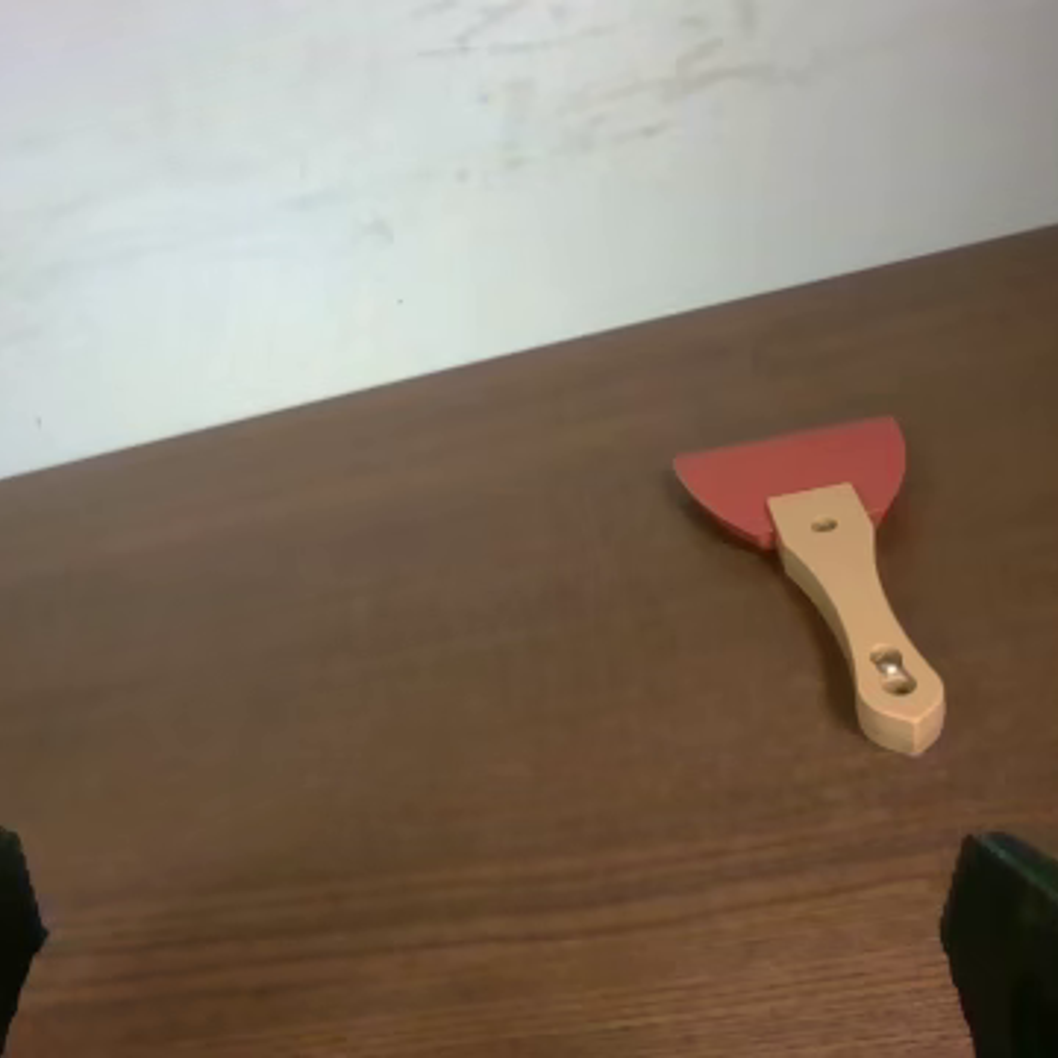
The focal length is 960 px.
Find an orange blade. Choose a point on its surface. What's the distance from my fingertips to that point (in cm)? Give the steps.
Where the fingertips would meet: pixel (477, 876), depth ≈ 9.5 cm
Orange blade: pixel (850, 454), depth ≈ 42.6 cm
Ahead = object depth - fingertip depth = 42.6 - 9.5 = 33.1 cm
Right of the fingertips ≈ 16.6 cm
Down from the fingertips ≈ -6.7 cm
Distance = √(ahead² + right² + down²) = √(33.1² + 16.6² + (-6.7)²) = 37.6 cm
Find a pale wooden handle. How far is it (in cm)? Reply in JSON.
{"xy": [824, 527], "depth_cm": 37.2}
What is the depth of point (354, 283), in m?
0.609
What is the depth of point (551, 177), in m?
0.575
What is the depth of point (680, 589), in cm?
38.6
